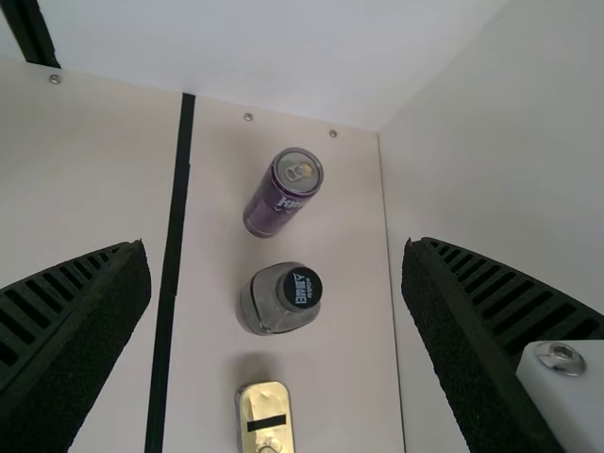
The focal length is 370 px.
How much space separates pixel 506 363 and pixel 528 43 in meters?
0.42

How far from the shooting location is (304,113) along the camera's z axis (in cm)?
59.0

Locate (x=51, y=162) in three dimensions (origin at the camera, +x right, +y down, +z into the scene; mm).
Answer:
(-305, -77, 446)

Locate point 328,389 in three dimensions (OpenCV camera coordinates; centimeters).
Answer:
(3.4, 20.9, 47.2)

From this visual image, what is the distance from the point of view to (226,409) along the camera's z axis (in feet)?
1.40

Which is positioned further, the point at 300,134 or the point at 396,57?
the point at 300,134

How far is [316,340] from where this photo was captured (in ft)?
1.60

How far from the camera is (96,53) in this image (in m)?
0.47

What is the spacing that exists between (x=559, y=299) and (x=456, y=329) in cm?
2.2

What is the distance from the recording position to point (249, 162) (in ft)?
1.76

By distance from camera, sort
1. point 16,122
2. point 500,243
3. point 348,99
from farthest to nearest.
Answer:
point 348,99
point 16,122
point 500,243

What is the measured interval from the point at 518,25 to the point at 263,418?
49.4 cm

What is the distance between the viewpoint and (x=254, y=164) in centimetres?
53.9

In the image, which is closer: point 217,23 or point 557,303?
point 557,303

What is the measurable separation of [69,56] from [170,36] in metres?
0.14

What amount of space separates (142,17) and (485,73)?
1.305 ft

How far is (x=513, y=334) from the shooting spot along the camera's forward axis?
7.1 cm

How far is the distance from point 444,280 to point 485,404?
1.20 inches

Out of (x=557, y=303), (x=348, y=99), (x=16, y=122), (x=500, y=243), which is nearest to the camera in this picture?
(x=557, y=303)

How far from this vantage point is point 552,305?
0.07 metres

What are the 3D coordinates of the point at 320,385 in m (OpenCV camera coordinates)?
(0.023, 0.203, 0.470)

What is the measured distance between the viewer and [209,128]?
53.4cm

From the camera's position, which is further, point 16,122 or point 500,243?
point 16,122
